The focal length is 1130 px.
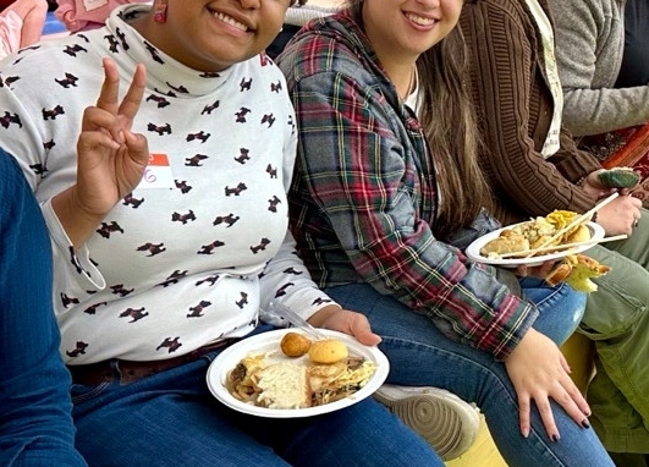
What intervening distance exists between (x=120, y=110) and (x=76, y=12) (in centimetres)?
378

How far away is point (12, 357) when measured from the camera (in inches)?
55.7

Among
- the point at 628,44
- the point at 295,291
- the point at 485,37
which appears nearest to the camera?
the point at 295,291

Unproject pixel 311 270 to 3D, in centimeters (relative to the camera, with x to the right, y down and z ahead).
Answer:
(-3, 7, 218)

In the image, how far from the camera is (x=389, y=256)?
201cm

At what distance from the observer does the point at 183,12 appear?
1.76 m

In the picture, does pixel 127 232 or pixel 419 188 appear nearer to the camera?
pixel 127 232

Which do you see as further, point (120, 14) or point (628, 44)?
point (628, 44)

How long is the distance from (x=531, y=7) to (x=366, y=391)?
1.28m

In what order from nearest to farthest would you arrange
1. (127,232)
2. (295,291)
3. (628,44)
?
(127,232), (295,291), (628,44)

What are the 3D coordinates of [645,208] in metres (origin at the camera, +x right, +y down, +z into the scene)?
(0.85, -0.07, 3.00)

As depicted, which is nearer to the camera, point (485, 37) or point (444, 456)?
point (444, 456)

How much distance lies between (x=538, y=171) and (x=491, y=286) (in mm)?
604

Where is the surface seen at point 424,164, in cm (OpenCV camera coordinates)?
(19, -13, 221)

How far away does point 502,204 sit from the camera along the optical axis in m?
2.65

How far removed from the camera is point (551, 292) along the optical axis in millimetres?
2235

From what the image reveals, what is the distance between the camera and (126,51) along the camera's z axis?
5.83 feet

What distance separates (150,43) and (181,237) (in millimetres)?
314

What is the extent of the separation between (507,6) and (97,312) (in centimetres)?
126

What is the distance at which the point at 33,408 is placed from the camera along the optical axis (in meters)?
1.41

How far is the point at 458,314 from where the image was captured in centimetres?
200

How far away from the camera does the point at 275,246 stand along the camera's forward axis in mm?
1905

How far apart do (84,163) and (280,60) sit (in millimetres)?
722
